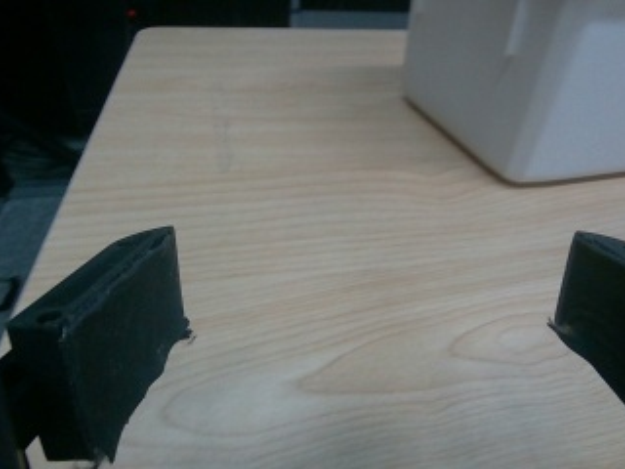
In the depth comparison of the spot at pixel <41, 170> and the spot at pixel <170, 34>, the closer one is the spot at pixel <170, 34>.
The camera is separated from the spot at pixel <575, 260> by 3.3 inches.
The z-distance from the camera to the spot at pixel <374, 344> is 6.0 inches.
